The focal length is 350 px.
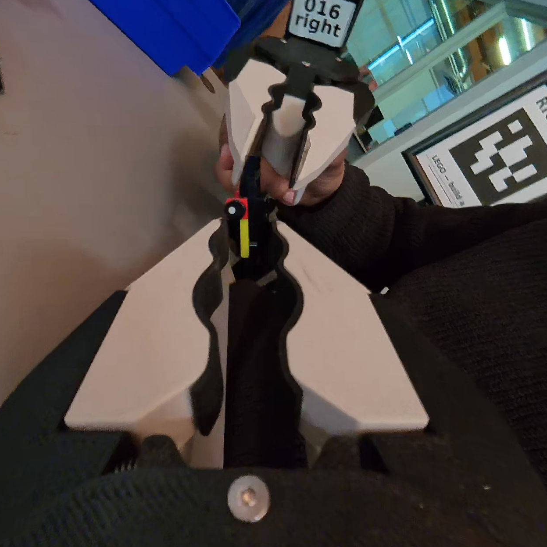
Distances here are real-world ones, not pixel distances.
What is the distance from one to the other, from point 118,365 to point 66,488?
0.93 inches

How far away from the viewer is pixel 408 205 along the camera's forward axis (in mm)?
449

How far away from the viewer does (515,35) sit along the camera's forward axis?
3.39m

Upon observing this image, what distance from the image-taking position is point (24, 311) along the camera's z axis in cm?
14.7

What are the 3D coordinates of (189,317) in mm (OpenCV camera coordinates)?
(-21, 11, 86)

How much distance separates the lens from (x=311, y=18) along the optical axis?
0.23 m

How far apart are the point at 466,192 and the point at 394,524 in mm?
877

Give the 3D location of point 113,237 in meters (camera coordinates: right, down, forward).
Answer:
(-0.099, -0.023, 0.211)

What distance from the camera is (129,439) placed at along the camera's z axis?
62mm

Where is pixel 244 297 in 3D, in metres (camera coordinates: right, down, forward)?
(-0.028, 0.021, 0.323)

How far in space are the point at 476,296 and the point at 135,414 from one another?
29.4 cm

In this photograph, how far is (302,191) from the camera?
203mm

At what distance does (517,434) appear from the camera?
21.7cm

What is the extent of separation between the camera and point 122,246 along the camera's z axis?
0.699ft

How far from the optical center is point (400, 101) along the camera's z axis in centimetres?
433.5

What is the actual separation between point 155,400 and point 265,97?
160 mm
